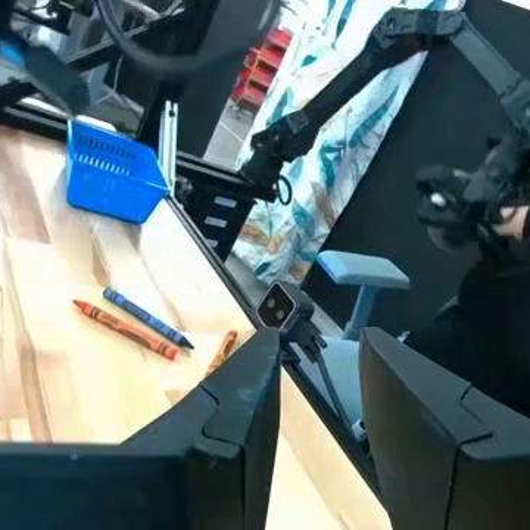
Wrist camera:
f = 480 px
Operator: If the gripper sweeps from the far right of the camera view to the far left, does it pass the orange crayon at (119, 326) after or before passing its current position?
Robot: after
Operator: In the camera view, is neither 'the gripper is left of the orange crayon at (119, 326)' nor 'the orange crayon at (119, 326) is right of the gripper' false?
Robot: no
